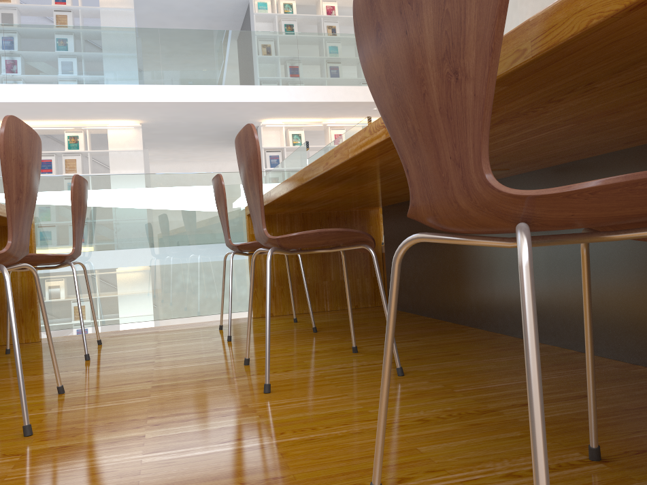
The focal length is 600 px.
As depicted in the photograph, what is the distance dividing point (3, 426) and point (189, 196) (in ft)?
6.45

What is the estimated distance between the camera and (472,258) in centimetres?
235

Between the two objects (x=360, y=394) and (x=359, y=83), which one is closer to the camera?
(x=360, y=394)

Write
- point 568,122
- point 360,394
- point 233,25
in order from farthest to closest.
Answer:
point 233,25 > point 360,394 > point 568,122

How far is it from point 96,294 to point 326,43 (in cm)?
621

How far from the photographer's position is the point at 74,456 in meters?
1.12

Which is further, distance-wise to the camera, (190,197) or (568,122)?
(190,197)

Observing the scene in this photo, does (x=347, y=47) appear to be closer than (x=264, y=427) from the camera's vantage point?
No

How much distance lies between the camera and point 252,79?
808cm

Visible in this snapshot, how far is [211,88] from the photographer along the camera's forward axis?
25.7 feet

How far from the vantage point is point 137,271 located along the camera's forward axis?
3.12 metres

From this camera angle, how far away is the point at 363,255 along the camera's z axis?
3.42 metres

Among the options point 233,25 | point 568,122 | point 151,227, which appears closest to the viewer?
point 568,122

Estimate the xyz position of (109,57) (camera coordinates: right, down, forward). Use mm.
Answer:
(-2696, -2335, 7638)

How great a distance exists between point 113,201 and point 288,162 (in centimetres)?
296

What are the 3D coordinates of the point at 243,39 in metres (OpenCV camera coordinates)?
(-1.06, -2.71, 8.06)

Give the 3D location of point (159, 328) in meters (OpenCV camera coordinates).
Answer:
(-0.84, 0.44, 3.09)

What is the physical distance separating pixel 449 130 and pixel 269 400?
99 centimetres

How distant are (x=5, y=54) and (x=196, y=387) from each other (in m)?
7.21

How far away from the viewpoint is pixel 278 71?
8.17 metres

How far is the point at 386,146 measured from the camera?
126 cm

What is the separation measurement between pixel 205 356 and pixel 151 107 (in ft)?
21.1

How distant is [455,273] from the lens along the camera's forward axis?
250 cm
